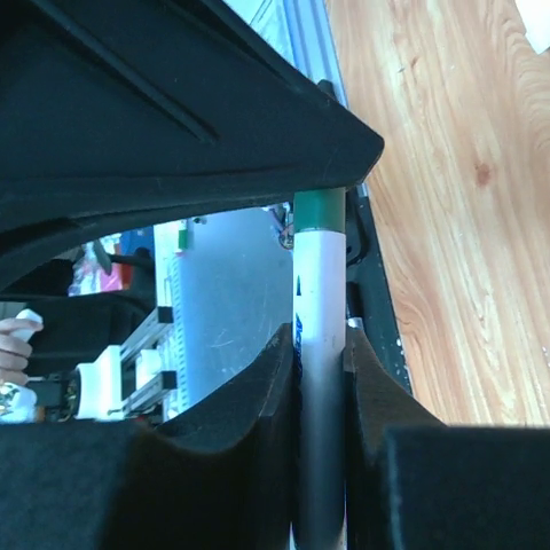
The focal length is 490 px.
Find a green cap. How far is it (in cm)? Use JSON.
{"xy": [319, 209], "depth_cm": 11.5}
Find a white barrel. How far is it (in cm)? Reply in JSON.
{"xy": [319, 288], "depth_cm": 11.4}
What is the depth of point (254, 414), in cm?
8.1
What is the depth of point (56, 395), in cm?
95.4
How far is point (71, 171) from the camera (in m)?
0.096
